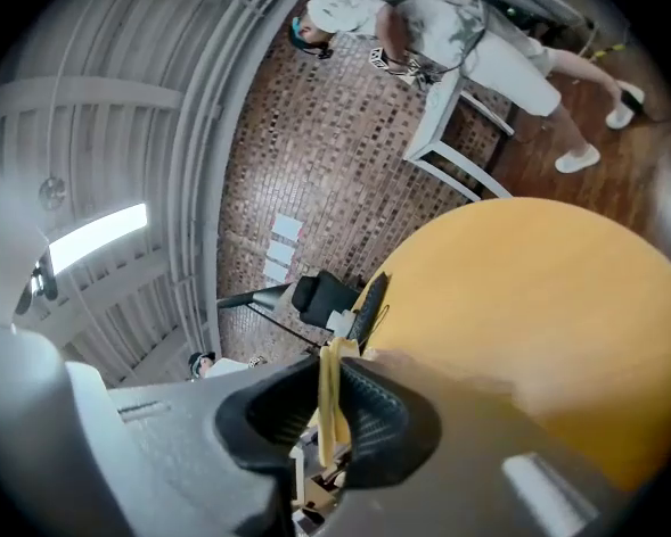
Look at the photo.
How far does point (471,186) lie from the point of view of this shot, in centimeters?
Roughly 118.7 cm from the viewpoint.
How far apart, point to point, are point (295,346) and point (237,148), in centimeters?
Approximately 270.4 cm.
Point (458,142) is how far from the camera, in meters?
Around 1.079 m.
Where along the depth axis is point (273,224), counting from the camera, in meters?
Approximately 1.702 m.
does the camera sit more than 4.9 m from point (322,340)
No.
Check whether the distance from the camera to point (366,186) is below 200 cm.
Yes.
